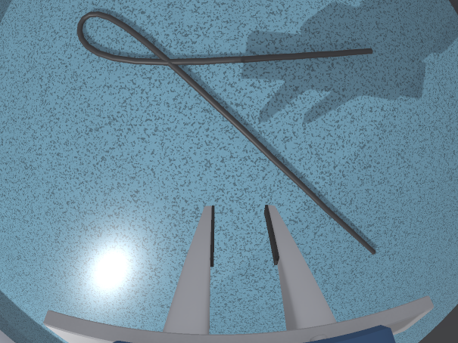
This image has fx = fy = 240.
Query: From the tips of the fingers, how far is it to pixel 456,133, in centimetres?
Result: 22.8 cm
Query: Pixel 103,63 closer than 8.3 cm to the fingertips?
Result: no
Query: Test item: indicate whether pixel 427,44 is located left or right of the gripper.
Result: right
